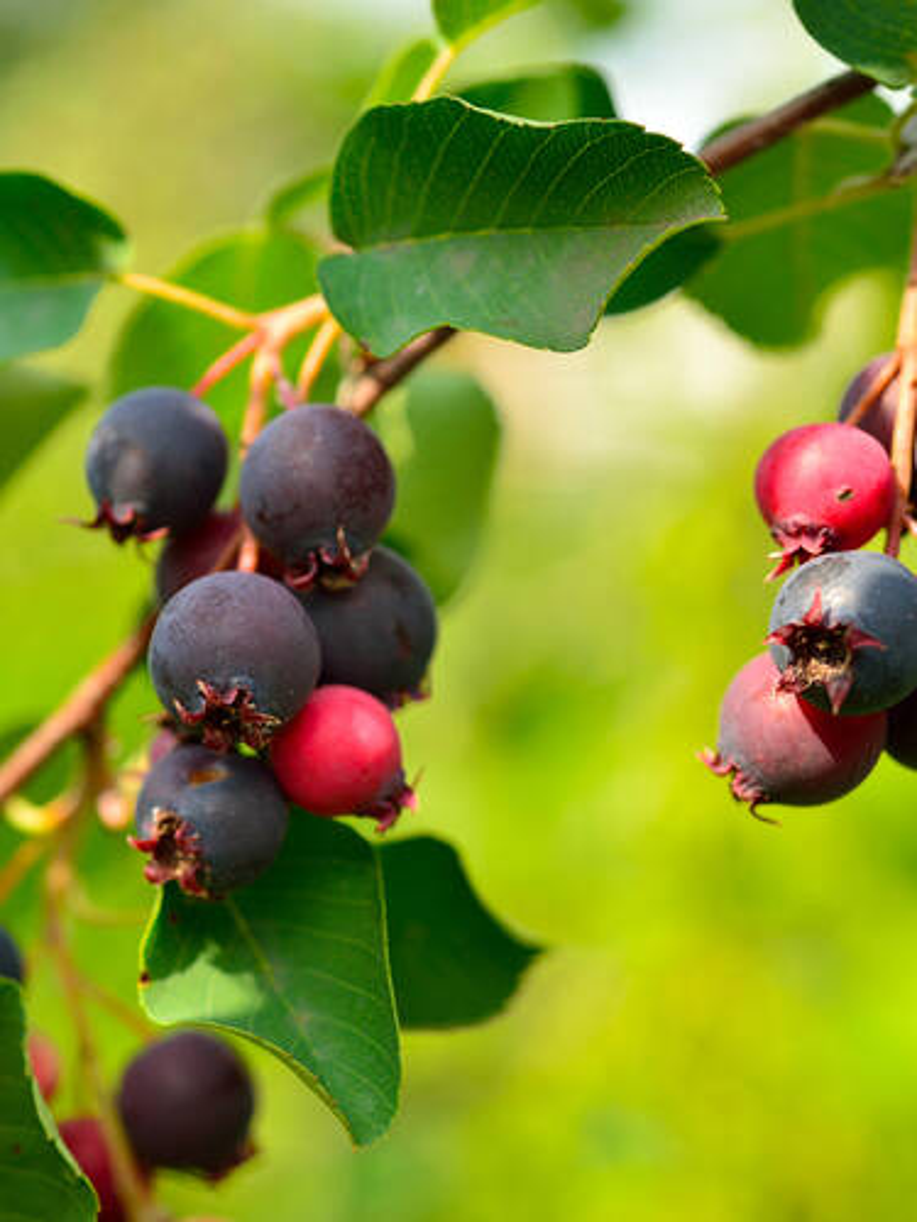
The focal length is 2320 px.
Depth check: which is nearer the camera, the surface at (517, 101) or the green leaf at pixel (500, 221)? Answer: The green leaf at pixel (500, 221)
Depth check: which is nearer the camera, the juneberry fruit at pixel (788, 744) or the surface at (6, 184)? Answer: The juneberry fruit at pixel (788, 744)
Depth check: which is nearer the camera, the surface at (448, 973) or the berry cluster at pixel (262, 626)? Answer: The berry cluster at pixel (262, 626)
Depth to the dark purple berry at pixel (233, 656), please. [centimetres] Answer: 14.5 centimetres
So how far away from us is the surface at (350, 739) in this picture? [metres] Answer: 0.151 metres
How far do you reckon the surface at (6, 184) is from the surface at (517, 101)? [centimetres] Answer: 4.1 centimetres
